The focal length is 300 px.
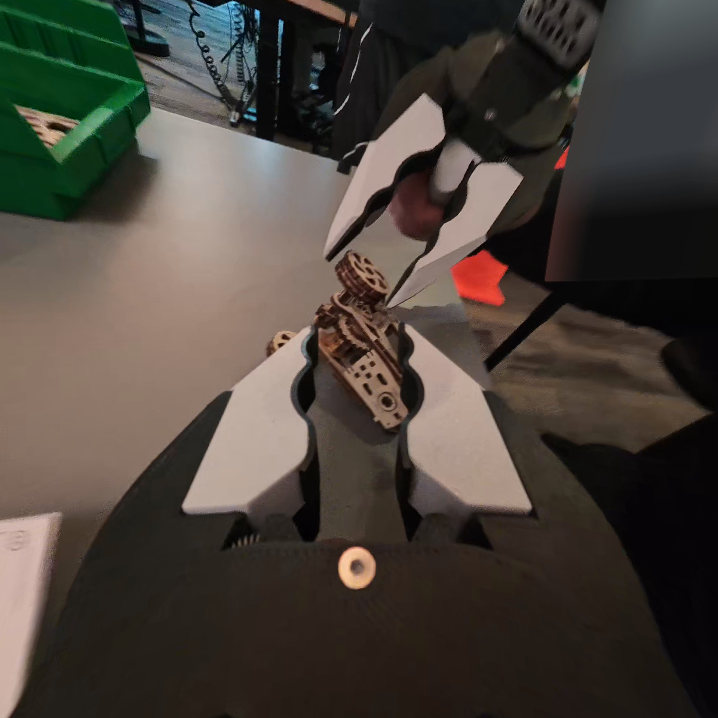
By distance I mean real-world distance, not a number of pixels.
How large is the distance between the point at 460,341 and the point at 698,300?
0.670 ft

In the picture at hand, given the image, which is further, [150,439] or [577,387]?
[577,387]

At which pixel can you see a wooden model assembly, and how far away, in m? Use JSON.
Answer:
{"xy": [359, 357], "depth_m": 0.179}

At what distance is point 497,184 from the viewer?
0.162m

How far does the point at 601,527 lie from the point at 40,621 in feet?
0.646

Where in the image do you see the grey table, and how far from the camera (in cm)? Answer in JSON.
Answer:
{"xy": [194, 272], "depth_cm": 25.2}

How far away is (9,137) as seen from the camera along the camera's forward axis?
19.1cm

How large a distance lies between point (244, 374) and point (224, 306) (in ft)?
0.216

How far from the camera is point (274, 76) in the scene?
122.6 cm

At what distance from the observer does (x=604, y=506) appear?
22.9 cm

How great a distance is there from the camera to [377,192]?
15.4 centimetres

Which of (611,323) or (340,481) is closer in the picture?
(340,481)

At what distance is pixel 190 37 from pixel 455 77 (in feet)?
14.869

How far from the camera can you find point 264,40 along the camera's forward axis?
3.731ft

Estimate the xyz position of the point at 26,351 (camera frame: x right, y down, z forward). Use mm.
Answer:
(-196, -4, 178)

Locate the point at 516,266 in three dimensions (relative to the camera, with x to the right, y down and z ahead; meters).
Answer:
(0.160, -0.094, 0.305)

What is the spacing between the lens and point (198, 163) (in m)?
0.356

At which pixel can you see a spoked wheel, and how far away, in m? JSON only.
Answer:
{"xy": [362, 276], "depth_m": 0.155}

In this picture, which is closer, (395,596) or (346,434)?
(395,596)

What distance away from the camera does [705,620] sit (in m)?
0.168
